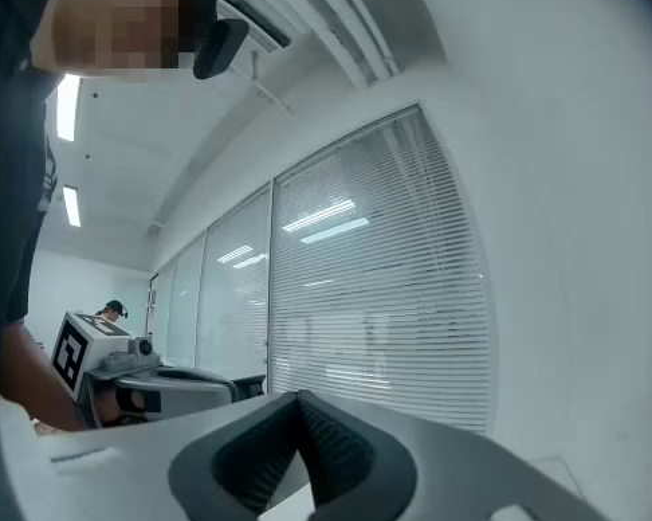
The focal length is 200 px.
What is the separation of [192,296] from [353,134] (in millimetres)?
2218

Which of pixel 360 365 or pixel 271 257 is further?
pixel 271 257

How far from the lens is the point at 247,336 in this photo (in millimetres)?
1277

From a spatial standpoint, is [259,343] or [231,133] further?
[231,133]

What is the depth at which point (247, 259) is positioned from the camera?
149.9 cm

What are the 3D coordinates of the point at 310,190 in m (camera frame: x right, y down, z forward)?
(-0.094, -0.463, 1.314)

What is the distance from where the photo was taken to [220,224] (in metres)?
1.965

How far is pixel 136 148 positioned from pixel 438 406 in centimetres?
405.3

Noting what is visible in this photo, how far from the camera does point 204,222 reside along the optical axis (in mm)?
2216

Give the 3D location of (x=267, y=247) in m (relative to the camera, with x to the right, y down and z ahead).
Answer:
(-0.404, -0.094, 1.379)

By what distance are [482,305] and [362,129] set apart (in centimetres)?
115.6

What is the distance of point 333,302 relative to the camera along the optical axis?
1.000 meters

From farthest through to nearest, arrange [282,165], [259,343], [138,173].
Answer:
[138,173], [282,165], [259,343]

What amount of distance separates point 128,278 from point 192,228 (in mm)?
2793

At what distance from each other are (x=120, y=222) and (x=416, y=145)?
5484 millimetres

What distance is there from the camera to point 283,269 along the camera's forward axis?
125.3cm

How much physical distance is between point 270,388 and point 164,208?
4062 millimetres

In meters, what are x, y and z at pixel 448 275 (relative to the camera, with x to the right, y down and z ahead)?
(0.488, 0.050, 0.758)

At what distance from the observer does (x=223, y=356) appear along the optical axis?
1.383m

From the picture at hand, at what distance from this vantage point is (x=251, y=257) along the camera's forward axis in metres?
1.475

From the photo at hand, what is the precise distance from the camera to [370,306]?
2.930 feet

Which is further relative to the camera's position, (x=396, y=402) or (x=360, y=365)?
(x=360, y=365)

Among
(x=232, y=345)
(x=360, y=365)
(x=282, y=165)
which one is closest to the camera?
(x=360, y=365)
